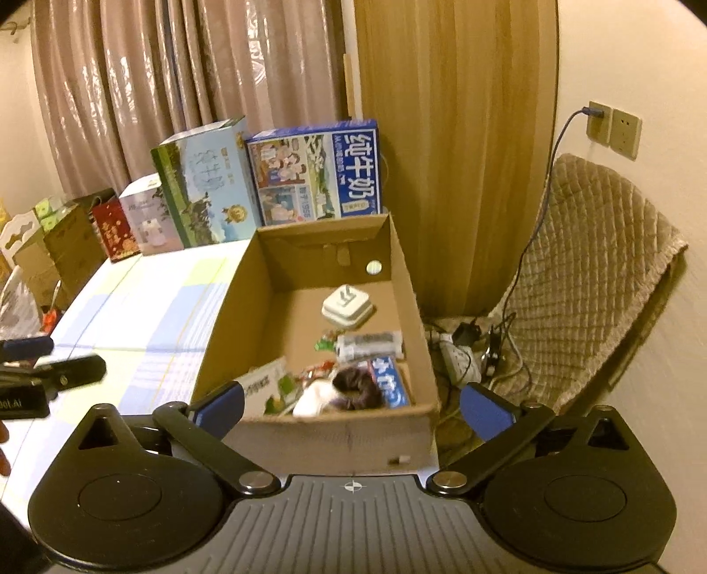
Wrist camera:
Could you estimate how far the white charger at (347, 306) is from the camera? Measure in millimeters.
Approx. 493 millimeters
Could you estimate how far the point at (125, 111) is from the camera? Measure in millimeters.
Approx. 1203 millimeters
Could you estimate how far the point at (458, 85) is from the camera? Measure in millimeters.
Approx. 615 millimeters
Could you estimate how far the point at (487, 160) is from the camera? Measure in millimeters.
Approx. 738 millimeters
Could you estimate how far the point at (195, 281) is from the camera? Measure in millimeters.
Approx. 639 millimeters
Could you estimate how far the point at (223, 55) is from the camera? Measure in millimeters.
Approx. 1138 millimeters
